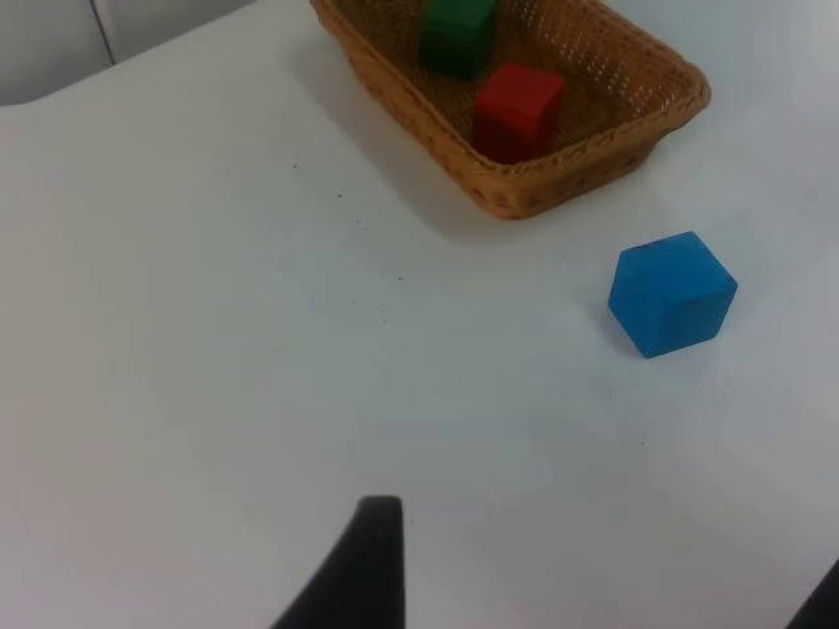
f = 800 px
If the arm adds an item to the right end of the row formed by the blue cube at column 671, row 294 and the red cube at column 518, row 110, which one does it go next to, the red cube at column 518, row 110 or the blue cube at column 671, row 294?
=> the blue cube
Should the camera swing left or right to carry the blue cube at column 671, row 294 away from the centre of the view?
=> left
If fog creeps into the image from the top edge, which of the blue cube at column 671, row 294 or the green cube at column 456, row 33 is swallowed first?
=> the green cube
